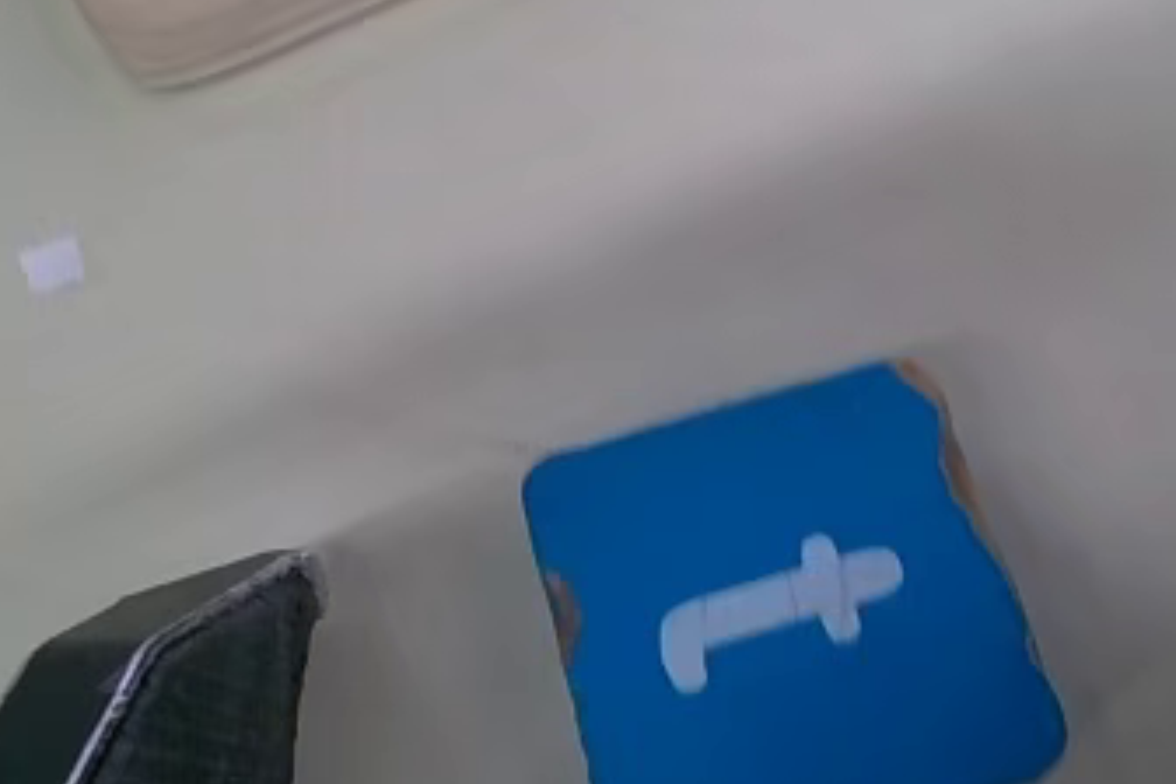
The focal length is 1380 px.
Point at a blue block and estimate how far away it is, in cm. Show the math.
Position in the image: (796, 645)
Opposite edges: (572, 683), (996, 562)
Apparent span = sqrt((996 - 572)^2 + (683 - 562)^2) = 441 px
Real span ≈ 3.0 cm
Depth = focal length * real span / apparent span = 1380 * 3.0 / 441 = 9.4 cm
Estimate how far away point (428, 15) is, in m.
0.12
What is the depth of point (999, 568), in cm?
9.6
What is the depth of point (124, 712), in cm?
6.9
